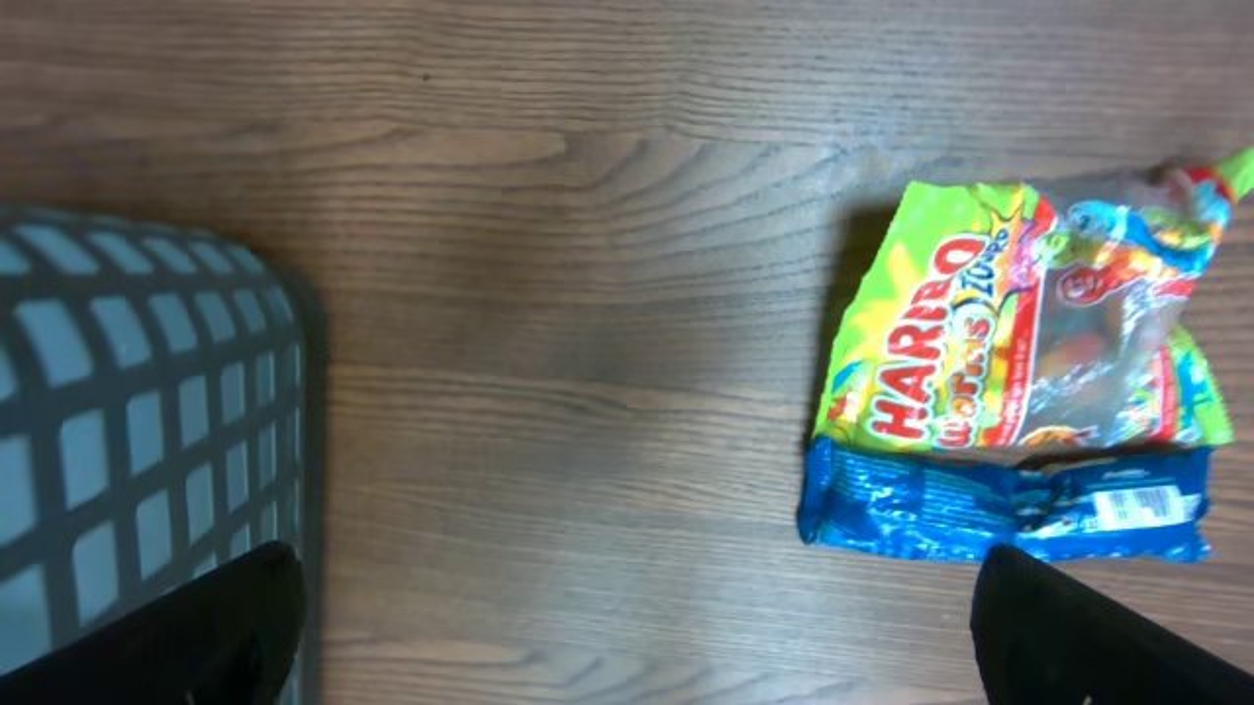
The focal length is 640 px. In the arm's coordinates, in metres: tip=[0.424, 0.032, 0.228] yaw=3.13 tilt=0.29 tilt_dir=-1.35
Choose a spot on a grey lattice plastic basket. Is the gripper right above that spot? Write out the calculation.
Grey lattice plastic basket: pixel (163, 472)
Spot straight below the gripper: (658, 342)
Offset right in the picture ≈ -0.156 m
Offset up in the picture ≈ -0.026 m
Picture right, in the arm's axes = (cos(yaw), sin(yaw)) = (cos(3.13), sin(3.13)) = (-1.000, 0.012)
Picture up, in the arm's axes = (-sin(yaw), cos(yaw)) = (-0.012, -1.000)
Move = offset right * picture right + offset up * picture up = -0.156 * (-1.000, 0.012) + (-0.026) * (-0.012, -1.000) = (0.156, 0.024) m
New position = tip + move = (0.424, 0.032) + (0.156, 0.024) = (0.580, 0.056) m
Distance to move = sqrt(0.156^2 + 0.024^2) = 0.158 m
Lined up (within 0.02 m)? 0.158 >= 0.02, so no
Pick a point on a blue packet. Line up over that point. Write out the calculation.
Blue packet: pixel (890, 506)
Spot straight below the gripper: (658, 342)
Offset right in the picture ≈ 0.111 m
Offset up in the picture ≈ -0.071 m
Picture right, in the arm's axes = (cos(yaw), sin(yaw)) = (cos(3.13), sin(3.13)) = (-1.000, 0.012)
Picture up, in the arm's axes = (-sin(yaw), cos(yaw)) = (-0.012, -1.000)
Move = offset right * picture right + offset up * picture up = 0.111 * (-1.000, 0.012) + (-0.071) * (-0.012, -1.000) = (-0.110, 0.072) m
New position = tip + move = (0.424, 0.032) + (-0.110, 0.072) = (0.314, 0.104) m
Distance to move = sqrt((-0.110)^2 + 0.072^2) = 0.131 m
Lined up before moving (within 0.02 m)? 0.131 >= 0.02, so no
